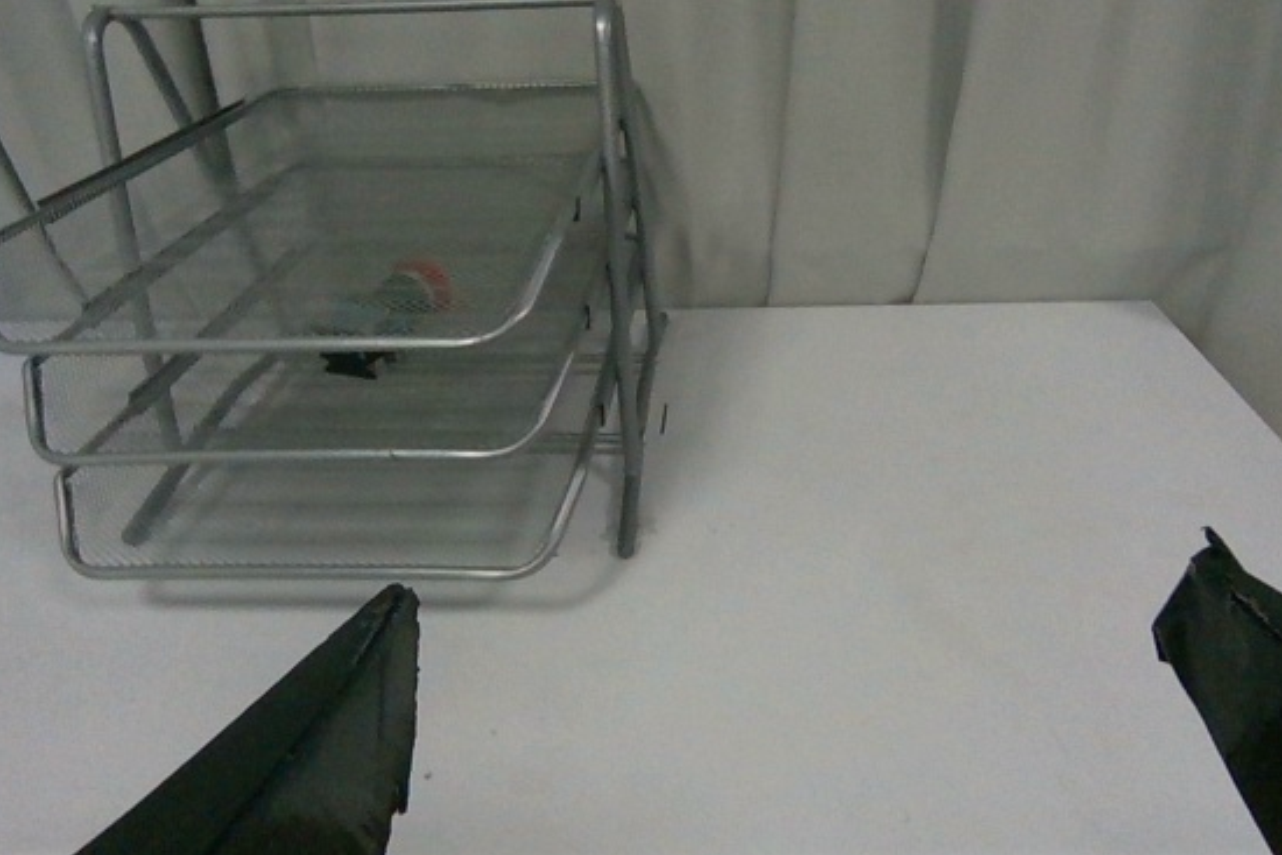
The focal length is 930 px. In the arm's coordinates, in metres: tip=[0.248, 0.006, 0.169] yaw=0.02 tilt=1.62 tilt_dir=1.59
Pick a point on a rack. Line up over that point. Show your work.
Rack: at (614, 276)
Spot straight below the gripper: below the image
Error right in the image: about -0.048 m
Error up in the image: about 0.372 m
Image right, in the arm's axes = (cos(yaw), sin(yaw)) = (cos(0.02), sin(0.02)) = (1.000, 0.020)
Image up, in the arm's axes = (-sin(yaw), cos(yaw)) = (-0.020, 1.000)
Move = error right * image right + error up * image up = -0.048 * (1.000, 0.020) + 0.372 * (-0.020, 1.000) = (-0.055, 0.371) m
New position = tip + move = (0.248, 0.006) + (-0.055, 0.371) = (0.193, 0.377) m
Length of the move = sqrt((-0.055)^2 + 0.371^2) = 0.375 m
Lined up already (within 0.02 m)? 0.375 >= 0.02, so no
